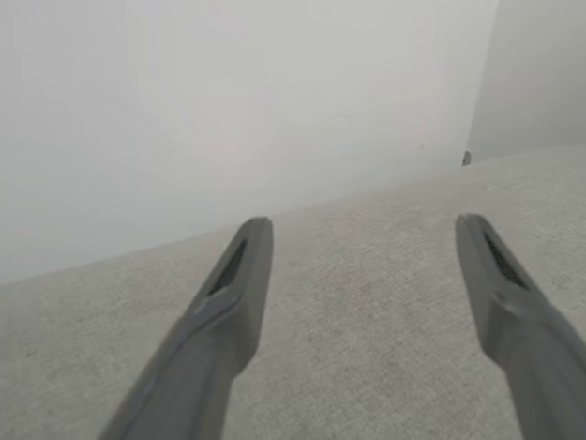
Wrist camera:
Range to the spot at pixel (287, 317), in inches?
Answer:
9.8 in
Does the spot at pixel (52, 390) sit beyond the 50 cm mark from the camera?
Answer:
no
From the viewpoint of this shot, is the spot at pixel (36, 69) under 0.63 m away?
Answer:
yes
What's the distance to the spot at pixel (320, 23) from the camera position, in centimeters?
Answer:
50.3 cm
